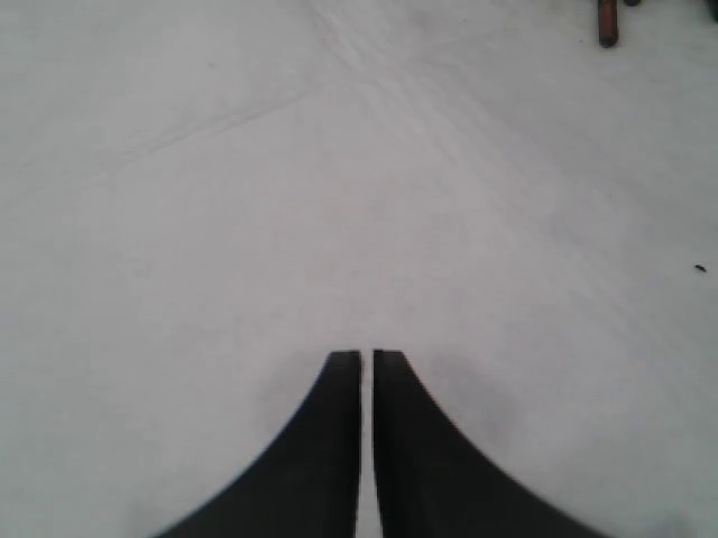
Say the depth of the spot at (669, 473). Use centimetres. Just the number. 16.1
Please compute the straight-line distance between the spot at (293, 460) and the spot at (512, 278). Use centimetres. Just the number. 14.7
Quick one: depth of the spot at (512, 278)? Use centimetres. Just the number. 20.6
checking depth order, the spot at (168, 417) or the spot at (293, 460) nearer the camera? spot at (293, 460)
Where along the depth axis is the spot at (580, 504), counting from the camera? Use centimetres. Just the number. 15.9
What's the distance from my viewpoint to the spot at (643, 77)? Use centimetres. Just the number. 26.3
